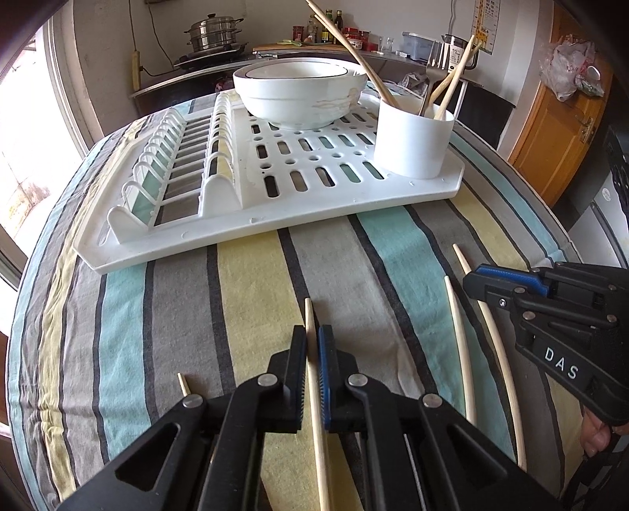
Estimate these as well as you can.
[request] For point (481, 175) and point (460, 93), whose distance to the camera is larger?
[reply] point (460, 93)
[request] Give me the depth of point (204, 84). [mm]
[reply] about 872 millimeters
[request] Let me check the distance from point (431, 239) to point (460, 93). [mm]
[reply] about 1366 millimeters
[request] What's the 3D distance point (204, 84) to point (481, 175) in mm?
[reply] about 1295 millimeters
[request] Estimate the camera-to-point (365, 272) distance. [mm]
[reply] about 148 millimeters
